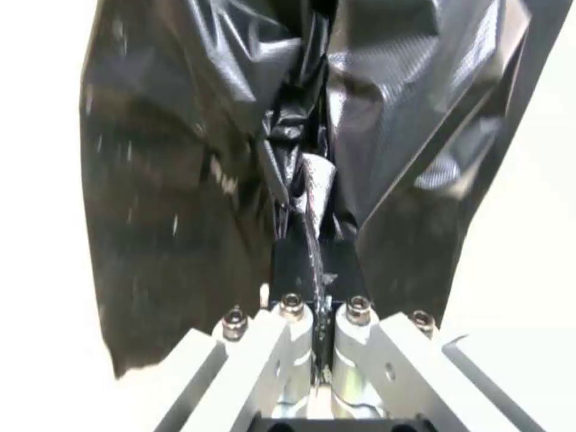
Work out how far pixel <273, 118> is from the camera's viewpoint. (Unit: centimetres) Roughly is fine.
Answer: About 13 centimetres from the camera.
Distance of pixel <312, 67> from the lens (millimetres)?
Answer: Around 129 millimetres.
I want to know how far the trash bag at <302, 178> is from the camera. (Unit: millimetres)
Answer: 126 millimetres or so.
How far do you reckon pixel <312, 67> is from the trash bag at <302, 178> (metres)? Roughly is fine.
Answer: Estimated: 0.04 metres.
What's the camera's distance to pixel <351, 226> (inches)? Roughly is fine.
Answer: Approximately 5 inches.
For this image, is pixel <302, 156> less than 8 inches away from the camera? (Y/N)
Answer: Y.
